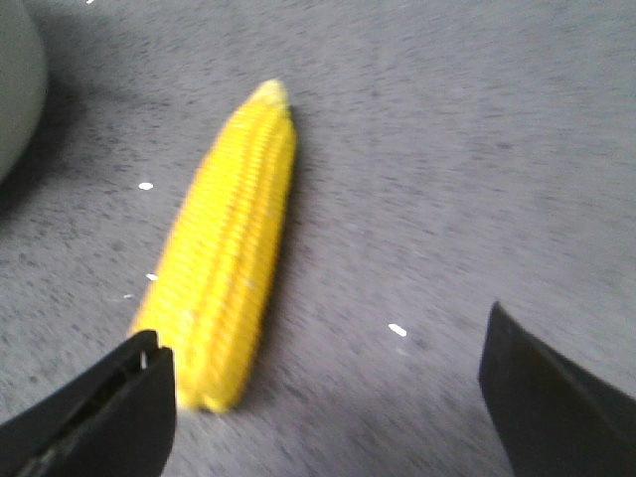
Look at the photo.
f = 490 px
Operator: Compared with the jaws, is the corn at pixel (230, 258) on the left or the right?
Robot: left
